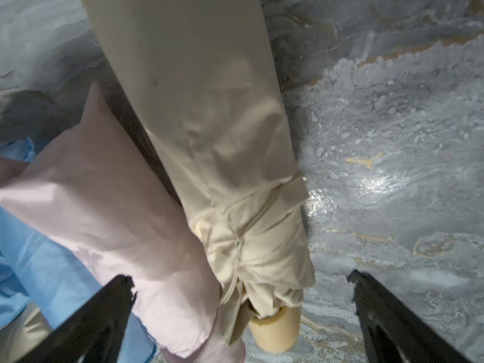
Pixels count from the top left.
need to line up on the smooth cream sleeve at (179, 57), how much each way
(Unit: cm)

left: 2.1 cm and up: 8.0 cm

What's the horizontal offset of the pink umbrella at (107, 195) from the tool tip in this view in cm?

left: 7.1 cm

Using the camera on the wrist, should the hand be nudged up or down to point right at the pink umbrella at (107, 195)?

up

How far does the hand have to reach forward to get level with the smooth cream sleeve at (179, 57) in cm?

~1.5 cm

